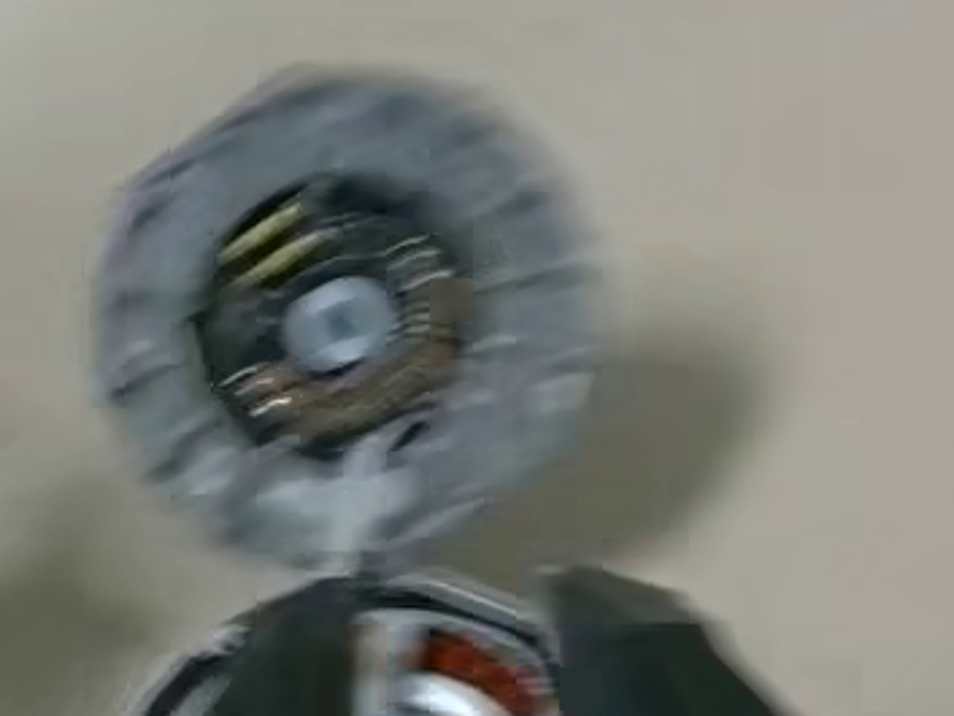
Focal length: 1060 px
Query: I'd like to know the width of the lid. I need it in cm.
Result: The lid measures 8.9 cm across.
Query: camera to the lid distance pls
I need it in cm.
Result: The distance between the lens and the lid is 19.3 cm.
